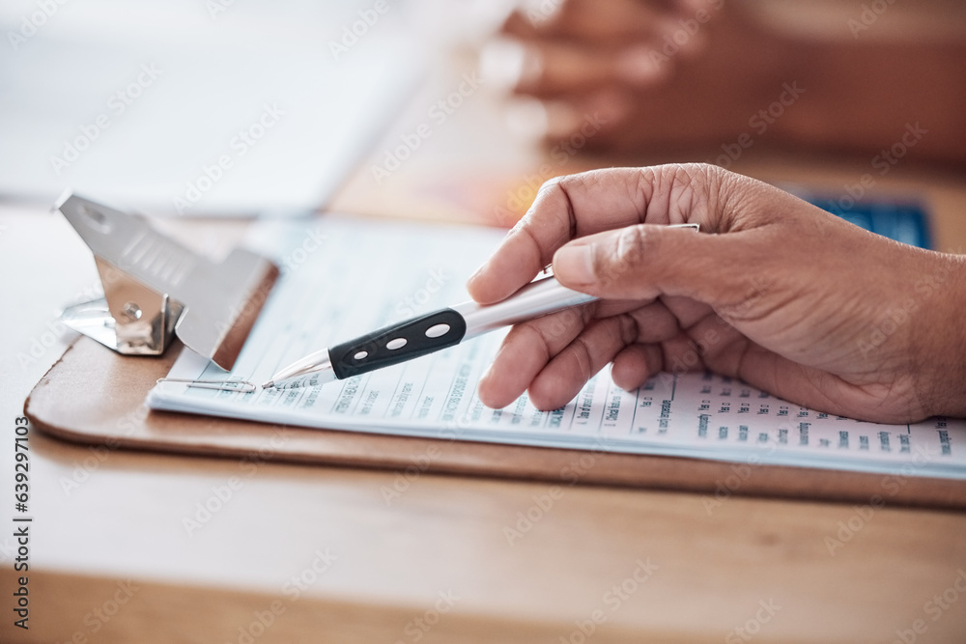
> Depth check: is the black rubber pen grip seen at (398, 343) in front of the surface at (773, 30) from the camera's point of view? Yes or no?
Yes.
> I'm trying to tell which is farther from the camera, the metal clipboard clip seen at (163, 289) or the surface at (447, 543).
metal clipboard clip seen at (163, 289)
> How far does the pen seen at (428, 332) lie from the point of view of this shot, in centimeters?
37.5
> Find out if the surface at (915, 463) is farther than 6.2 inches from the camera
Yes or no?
Yes.
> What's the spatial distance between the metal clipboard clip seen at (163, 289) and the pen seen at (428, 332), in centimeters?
8.7
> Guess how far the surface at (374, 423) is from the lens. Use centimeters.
36.4
